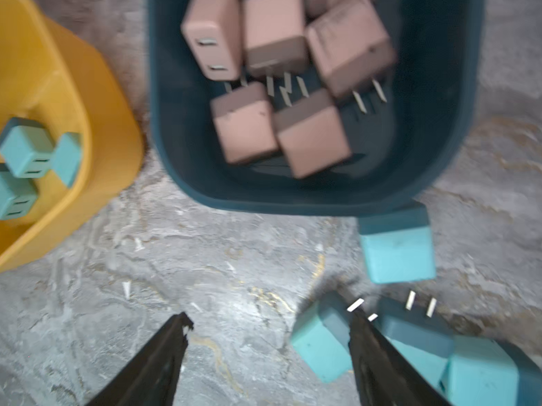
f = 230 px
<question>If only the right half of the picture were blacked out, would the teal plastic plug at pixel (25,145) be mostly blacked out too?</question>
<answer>no</answer>
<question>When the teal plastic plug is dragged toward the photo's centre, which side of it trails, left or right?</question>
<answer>left</answer>
